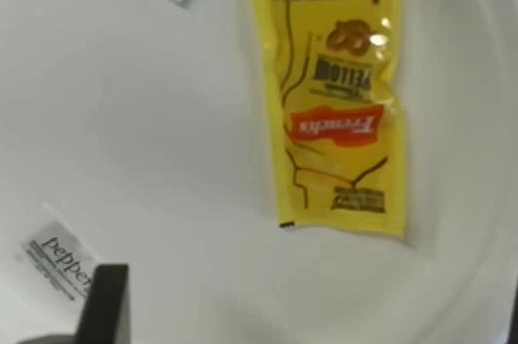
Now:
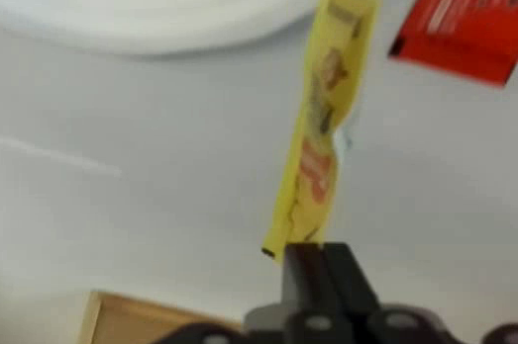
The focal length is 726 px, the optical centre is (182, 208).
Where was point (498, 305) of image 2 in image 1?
out of view
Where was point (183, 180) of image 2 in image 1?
out of view
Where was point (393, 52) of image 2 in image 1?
out of view
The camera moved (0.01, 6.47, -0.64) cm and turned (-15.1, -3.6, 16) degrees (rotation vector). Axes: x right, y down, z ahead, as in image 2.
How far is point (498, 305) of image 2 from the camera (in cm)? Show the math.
In image 1: out of view, so can't triangulate
Estimated depth ≈ 39.4 cm
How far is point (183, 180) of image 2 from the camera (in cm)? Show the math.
In image 1: out of view, so can't triangulate
Estimated depth ≈ 35.1 cm
